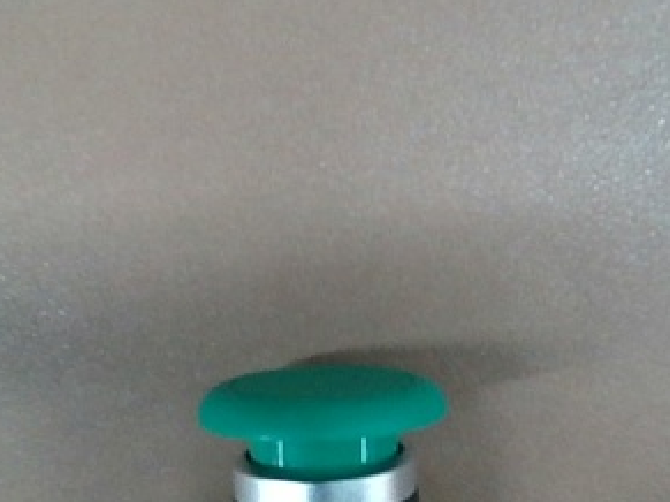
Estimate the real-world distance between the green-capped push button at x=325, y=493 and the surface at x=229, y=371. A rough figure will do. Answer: 4 centimeters.
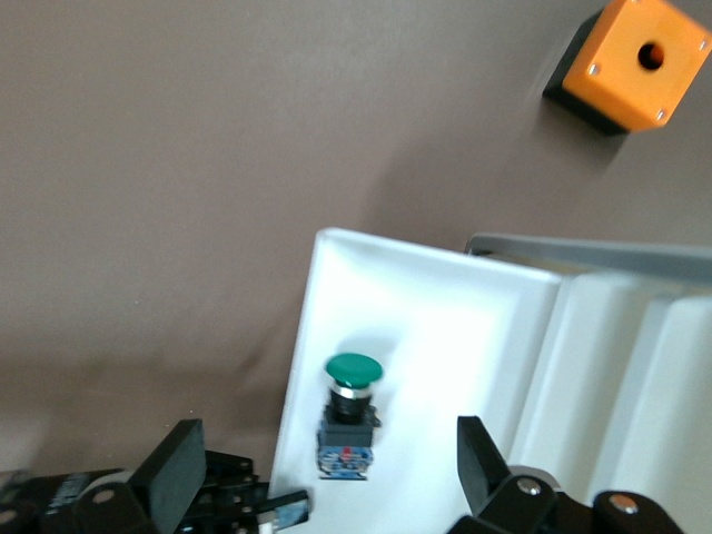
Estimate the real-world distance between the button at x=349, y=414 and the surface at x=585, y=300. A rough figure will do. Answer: 16 centimeters.
